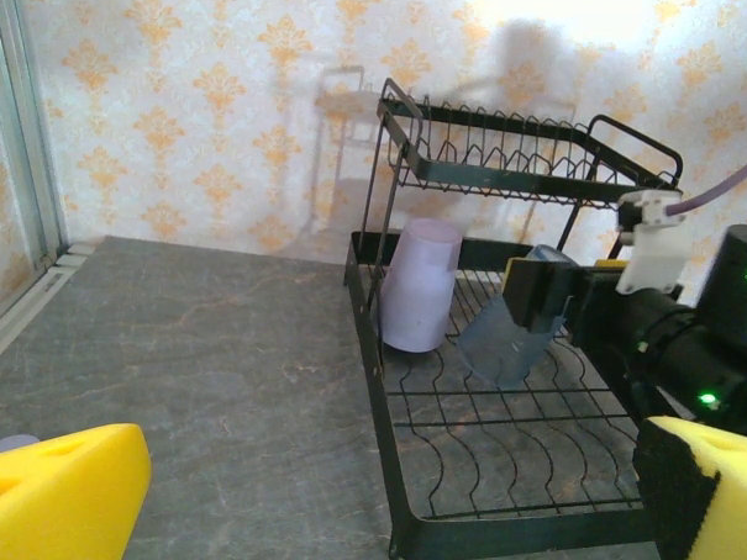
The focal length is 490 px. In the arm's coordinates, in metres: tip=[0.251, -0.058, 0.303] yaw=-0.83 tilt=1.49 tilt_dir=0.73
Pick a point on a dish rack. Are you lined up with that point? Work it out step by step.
Dish rack: at (498, 473)
Spot straight below the gripper: below the image
Gap right in the image ≈ 0.145 m
Gap up in the image ≈ 0.212 m
Image right, in the arm's axes = (cos(yaw), sin(yaw)) = (cos(-0.83), sin(-0.83)) = (0.675, -0.738)
Image up, in the arm's axes = (-sin(yaw), cos(yaw)) = (0.738, 0.675)
Move = gap right × image right + gap up × image up = 0.145 × (0.675, -0.738) + 0.212 × (0.738, 0.675) = (0.254, 0.036) m
Goal = tip + move = (0.251, -0.058) + (0.254, 0.036) = (0.505, -0.022) m
Distance to move = √(0.254² + 0.036²) = 0.257 m
Lined up (within 0.02 m)? 0.257 ≥ 0.02, so no
